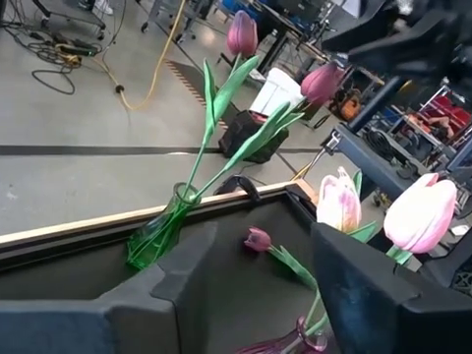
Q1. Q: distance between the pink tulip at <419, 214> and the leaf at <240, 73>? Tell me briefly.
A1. roughly 24 centimeters

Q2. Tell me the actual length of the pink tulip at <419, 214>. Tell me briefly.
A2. It's 5 centimeters long.

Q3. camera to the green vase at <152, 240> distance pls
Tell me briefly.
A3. Maybe 41 centimeters.

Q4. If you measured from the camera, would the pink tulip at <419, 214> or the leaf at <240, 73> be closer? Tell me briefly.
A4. The pink tulip is nearer.

